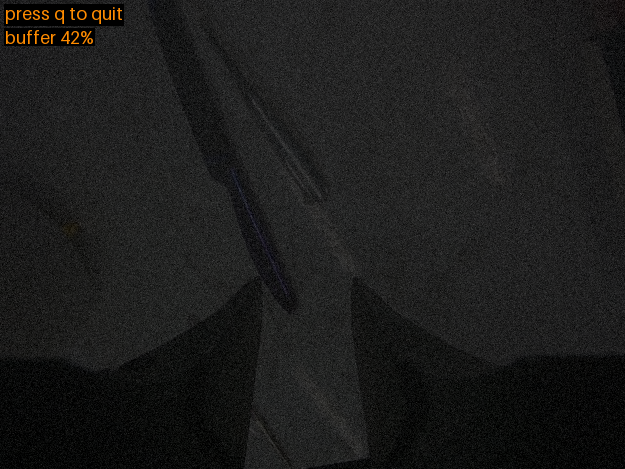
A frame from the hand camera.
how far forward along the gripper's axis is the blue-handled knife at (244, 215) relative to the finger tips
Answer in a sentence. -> The fingertips would draw level with the blue-handled knife at (244, 215) after a forward move of 79 mm.
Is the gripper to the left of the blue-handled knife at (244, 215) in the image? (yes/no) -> No.
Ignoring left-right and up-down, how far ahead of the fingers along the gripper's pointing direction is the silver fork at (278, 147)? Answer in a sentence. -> For the fingertips to be even with the silver fork at (278, 147), the arm must advance 94 mm.
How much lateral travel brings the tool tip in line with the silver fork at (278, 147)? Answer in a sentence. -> Lining my fingers up with the silver fork at (278, 147) takes a sideways move of 15 mm left.
